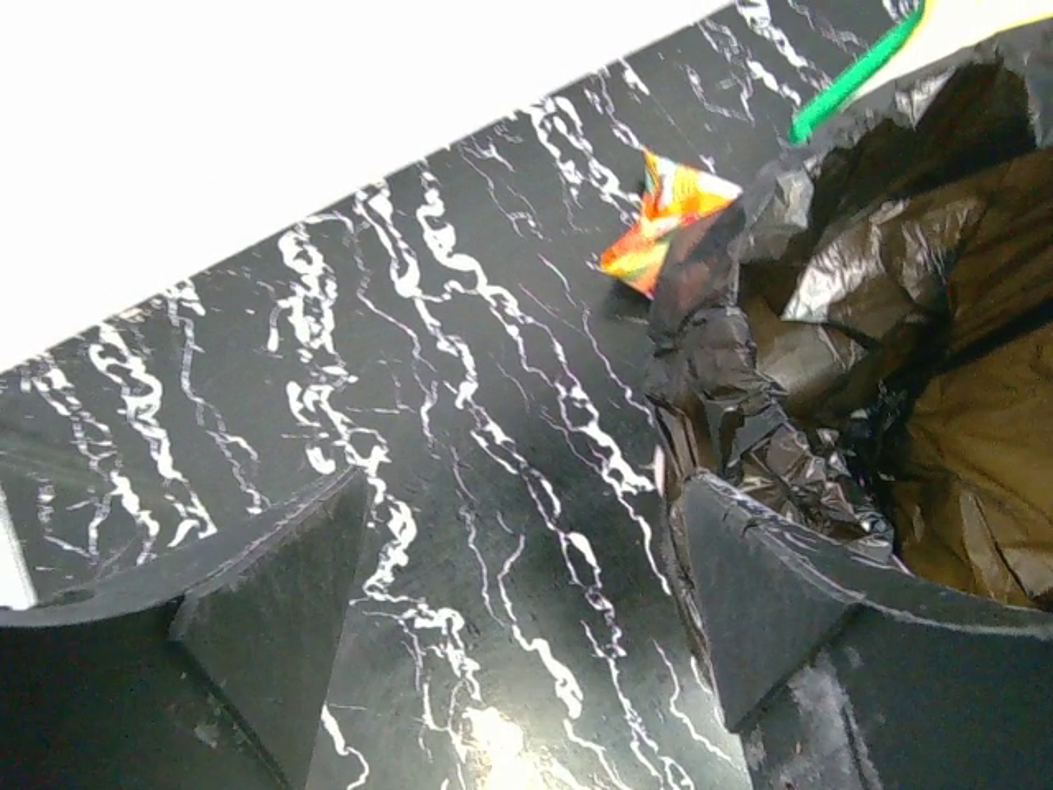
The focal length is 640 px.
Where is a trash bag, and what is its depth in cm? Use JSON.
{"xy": [853, 329], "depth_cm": 31.7}
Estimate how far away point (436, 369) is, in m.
0.479
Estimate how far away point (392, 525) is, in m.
0.447
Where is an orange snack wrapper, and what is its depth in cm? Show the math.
Pixel: (681, 193)
Edges: (643, 292), (692, 169)
Size in pixels = √((692 − 643)² + (292 − 169)²) = 132 px
Actual size ≈ 10.0 cm
Depth = focal length × actual size ÷ size in pixels = 640 × 10.0 ÷ 132 = 48.5 cm
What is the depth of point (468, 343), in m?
0.484
